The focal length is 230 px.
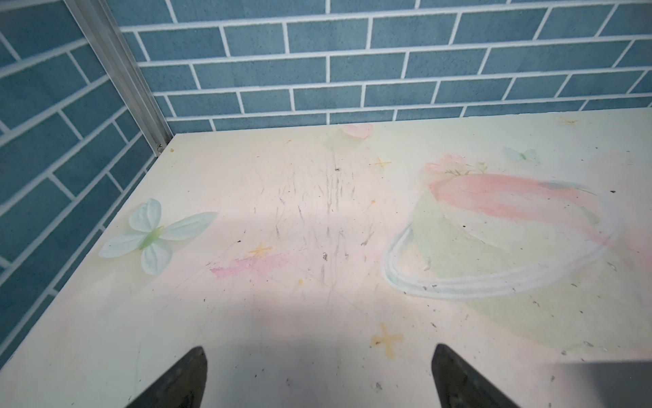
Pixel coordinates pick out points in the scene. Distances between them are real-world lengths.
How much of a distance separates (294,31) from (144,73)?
0.254 meters

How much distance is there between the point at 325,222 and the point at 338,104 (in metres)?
0.258

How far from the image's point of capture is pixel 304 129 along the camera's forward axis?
1.296ft

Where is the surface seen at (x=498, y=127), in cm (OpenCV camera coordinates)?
(29.4, -14.4, 37.0)

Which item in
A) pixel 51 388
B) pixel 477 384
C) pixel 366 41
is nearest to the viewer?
pixel 477 384

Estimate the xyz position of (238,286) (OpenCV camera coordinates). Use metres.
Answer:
(-0.072, 0.055, 0.211)

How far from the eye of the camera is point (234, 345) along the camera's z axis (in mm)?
178

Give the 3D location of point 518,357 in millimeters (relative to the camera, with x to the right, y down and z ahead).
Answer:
(144, 90, 163)

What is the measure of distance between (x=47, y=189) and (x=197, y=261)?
204mm

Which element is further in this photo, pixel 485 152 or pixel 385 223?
pixel 485 152

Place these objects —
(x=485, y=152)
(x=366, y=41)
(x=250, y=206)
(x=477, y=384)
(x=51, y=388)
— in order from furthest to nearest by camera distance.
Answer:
(x=366, y=41)
(x=485, y=152)
(x=250, y=206)
(x=51, y=388)
(x=477, y=384)

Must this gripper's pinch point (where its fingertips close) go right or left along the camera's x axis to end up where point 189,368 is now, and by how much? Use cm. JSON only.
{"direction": "left", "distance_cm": 4.4}

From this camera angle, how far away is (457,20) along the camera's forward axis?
1.099 ft

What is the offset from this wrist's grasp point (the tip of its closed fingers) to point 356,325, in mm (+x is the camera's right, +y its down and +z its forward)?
(32, 25, 89)

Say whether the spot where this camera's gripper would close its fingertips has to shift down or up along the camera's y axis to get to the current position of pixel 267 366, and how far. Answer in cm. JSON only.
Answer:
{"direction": "down", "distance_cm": 4.7}

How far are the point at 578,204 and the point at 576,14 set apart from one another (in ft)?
0.927

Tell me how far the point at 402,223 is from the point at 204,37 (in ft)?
1.255

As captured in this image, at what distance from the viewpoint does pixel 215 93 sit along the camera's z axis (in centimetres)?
39.8

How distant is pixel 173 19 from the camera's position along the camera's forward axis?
0.330m

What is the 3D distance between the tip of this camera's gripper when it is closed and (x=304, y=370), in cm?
8.6

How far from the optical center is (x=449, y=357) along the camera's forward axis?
0.266ft

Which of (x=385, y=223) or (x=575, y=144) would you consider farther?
(x=575, y=144)

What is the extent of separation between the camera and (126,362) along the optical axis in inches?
6.85

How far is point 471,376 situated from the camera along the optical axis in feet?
0.235

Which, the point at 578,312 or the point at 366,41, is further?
the point at 366,41

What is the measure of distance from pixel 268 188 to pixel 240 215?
2.04 inches

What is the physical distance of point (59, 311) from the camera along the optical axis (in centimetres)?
20.4
